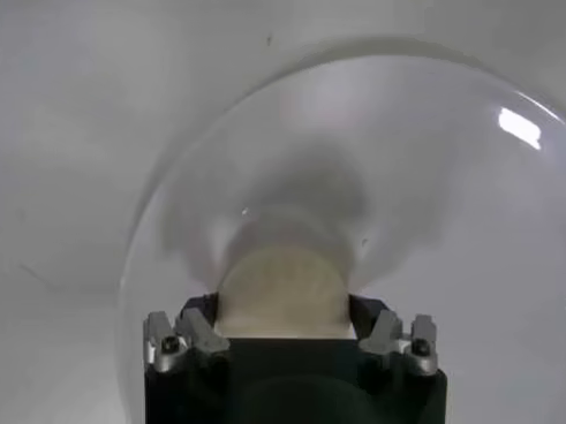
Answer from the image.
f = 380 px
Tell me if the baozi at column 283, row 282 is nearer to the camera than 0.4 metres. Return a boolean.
true
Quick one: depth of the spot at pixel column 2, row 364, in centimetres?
23.2 centimetres
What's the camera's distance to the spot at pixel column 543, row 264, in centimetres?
24.8 centimetres
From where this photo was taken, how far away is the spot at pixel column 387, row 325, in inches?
7.0 inches
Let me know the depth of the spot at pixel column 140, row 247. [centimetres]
21.4 centimetres
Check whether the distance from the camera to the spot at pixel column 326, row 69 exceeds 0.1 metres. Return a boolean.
true
